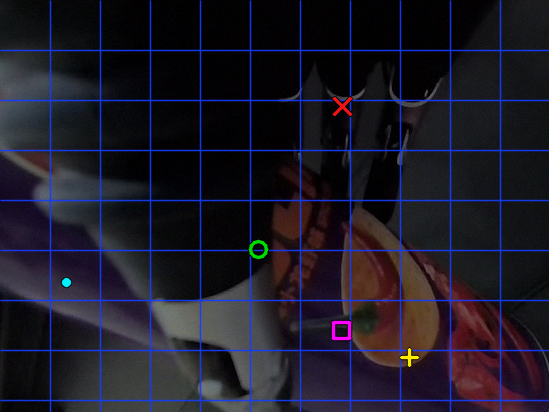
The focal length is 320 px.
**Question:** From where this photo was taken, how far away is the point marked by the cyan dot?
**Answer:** around 0.072 m

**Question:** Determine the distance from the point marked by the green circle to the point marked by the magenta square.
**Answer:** around 0.038 m

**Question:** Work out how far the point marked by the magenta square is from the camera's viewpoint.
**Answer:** around 0.084 m

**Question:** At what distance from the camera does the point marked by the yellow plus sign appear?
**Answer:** around 0.091 m

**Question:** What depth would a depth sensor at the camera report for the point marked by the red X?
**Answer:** around 0.123 m

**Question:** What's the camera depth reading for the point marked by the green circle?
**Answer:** around 0.065 m

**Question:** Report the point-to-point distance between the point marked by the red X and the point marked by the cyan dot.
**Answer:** around 0.104 m

